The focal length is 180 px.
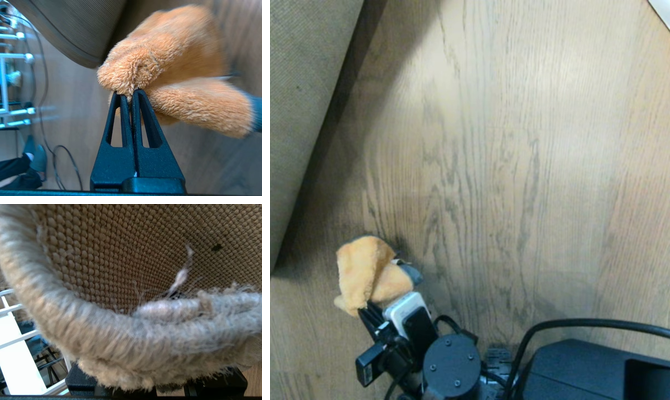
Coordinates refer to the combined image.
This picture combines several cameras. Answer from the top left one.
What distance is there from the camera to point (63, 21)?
0.906 feet

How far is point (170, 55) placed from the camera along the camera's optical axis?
5.57 inches

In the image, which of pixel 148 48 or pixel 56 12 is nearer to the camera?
pixel 148 48

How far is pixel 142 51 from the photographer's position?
0.129 metres

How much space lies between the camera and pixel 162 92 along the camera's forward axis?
131 millimetres

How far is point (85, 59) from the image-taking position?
1.172 ft

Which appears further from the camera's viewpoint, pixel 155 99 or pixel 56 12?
pixel 56 12

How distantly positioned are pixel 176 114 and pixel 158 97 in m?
0.018

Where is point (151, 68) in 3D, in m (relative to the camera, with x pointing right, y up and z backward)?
(0.014, 0.021, -0.128)

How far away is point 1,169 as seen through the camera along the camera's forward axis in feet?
3.218

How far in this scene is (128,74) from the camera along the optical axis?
0.115m

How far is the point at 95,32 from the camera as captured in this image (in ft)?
1.013

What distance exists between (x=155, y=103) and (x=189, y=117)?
0.025 meters

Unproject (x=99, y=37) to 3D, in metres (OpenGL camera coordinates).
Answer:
(-0.059, 0.112, -0.322)

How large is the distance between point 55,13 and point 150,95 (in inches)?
9.19

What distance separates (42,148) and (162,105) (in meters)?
1.089
